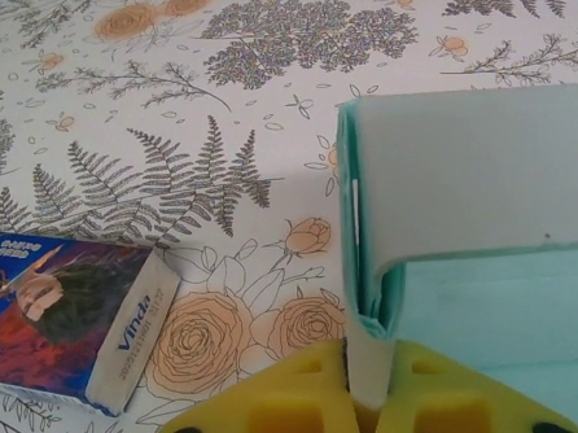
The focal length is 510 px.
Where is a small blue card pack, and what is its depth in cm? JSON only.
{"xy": [48, 319], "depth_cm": 16.3}
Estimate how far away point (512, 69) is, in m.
0.253
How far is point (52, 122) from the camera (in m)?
0.272
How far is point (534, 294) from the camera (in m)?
0.126
